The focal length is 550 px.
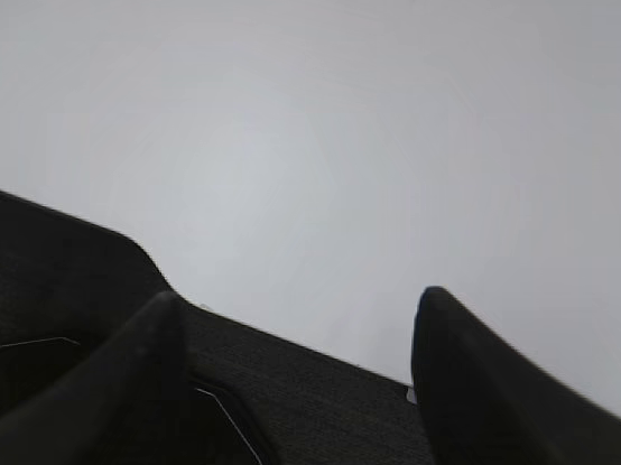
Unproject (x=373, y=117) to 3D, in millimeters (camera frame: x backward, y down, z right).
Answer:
(-333, -70, 39)

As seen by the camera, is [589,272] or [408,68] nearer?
[589,272]

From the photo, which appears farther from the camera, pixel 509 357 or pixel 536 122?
pixel 536 122

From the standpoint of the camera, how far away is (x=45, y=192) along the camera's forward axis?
1.063 feet

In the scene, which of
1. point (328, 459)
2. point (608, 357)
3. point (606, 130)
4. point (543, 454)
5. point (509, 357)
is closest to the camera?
point (543, 454)

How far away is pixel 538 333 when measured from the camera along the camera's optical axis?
30.0 centimetres

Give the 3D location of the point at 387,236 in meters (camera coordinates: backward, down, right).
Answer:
(-0.314, 0.003, 0.044)

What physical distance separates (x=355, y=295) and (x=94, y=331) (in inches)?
32.04

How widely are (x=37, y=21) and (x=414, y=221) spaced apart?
271 millimetres

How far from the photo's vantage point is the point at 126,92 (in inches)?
13.37

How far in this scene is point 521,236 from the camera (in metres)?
0.313

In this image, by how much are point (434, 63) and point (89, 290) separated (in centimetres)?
85.1

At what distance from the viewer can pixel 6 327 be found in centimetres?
99.7

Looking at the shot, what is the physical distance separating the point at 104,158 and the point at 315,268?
143 millimetres

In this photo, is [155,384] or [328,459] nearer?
[155,384]

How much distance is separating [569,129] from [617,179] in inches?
1.55

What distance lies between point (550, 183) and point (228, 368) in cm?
77.1

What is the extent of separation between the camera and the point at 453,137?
0.329 metres

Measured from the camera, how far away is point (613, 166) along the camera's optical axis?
1.060ft

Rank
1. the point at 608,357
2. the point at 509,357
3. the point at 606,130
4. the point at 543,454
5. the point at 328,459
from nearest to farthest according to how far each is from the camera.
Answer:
the point at 543,454 → the point at 509,357 → the point at 608,357 → the point at 606,130 → the point at 328,459

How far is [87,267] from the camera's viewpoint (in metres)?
1.022

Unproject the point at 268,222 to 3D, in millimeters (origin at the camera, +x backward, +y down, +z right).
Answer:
(-317, -6, -24)

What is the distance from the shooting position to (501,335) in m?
0.300
